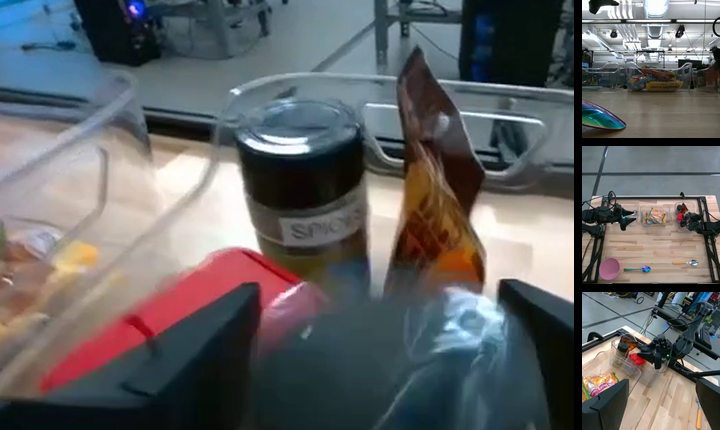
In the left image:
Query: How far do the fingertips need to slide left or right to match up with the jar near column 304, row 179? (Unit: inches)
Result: 1.0 in left, approximately.
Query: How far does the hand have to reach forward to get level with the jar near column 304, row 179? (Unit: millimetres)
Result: 40 mm in the pointing direction.
